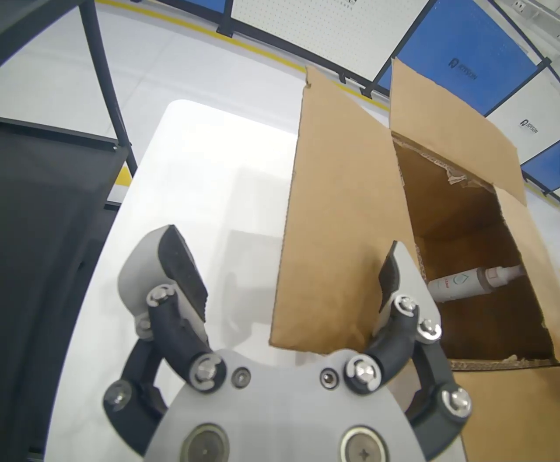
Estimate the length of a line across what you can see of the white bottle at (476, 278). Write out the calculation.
Real size ~ 3.7 cm
Edge pixels: (474, 268), (479, 295)
Size in pixels = sqrt((479 - 474)**2 + (295 - 268)**2) = 27 px
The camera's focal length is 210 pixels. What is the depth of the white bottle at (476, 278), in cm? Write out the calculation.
Distance from the camera = focal length * real size / size in pixels = 210 * 3.7 / 27 = 28.8 cm
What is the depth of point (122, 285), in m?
0.078
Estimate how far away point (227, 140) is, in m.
0.353
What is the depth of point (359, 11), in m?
1.562
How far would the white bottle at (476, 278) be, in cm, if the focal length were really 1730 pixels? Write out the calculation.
Distance from the camera = focal length * real size / size in pixels = 1730 * 3.7 / 27 = 237.1 cm
